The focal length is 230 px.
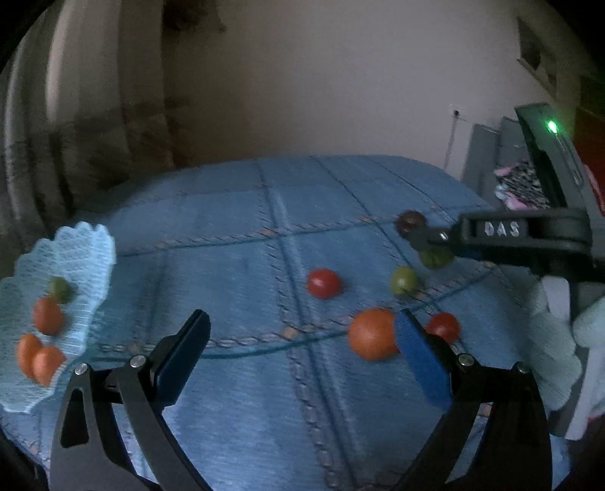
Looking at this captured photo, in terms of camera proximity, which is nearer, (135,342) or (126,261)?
(135,342)

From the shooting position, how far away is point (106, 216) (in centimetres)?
27.6

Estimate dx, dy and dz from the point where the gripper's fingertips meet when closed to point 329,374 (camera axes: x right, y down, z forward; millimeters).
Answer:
(20, 52, 11)

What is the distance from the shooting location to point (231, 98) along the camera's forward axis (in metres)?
0.893

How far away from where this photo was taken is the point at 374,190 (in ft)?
1.184

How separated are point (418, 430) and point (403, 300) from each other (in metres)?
0.118

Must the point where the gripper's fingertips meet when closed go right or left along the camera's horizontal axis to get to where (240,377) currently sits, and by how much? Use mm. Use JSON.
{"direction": "left", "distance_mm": 40}

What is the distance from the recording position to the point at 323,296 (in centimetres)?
18.8

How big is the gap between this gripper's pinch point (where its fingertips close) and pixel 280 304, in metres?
0.061

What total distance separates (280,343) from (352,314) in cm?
6.4

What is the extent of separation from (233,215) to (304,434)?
0.831 feet

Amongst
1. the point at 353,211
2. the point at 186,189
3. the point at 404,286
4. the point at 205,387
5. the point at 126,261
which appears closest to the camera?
the point at 205,387

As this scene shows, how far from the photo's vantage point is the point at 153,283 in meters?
0.191

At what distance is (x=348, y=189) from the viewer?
0.362m

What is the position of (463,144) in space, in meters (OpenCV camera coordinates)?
(1.112, -0.702, 1.178)

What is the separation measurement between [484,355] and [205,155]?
1222 millimetres

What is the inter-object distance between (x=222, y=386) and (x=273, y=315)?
7.1cm

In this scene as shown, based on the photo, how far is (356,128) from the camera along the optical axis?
1.089 meters

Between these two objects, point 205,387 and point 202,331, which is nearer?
point 202,331

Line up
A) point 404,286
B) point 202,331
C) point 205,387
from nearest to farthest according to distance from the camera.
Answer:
point 202,331 < point 205,387 < point 404,286

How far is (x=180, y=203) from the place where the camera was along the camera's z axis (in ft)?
1.003

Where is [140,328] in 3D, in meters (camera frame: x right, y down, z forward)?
(-0.132, 0.067, 0.151)

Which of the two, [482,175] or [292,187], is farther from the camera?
[482,175]

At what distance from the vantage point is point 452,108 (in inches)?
40.41

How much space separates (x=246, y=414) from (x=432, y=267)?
0.177 meters

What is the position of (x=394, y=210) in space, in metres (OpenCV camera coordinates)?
(0.137, -0.053, 0.313)

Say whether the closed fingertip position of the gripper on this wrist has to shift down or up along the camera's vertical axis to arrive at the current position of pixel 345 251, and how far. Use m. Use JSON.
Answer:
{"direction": "up", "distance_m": 0.030}
